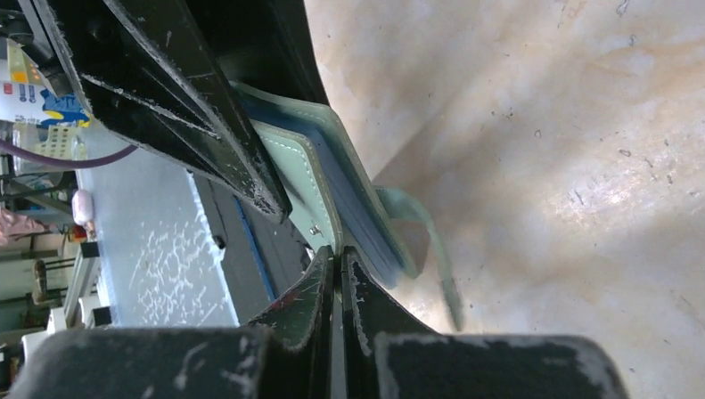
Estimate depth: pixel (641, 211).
About 12.2 cm
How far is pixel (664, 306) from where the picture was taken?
About 11.9 cm
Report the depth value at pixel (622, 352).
About 12.7 cm
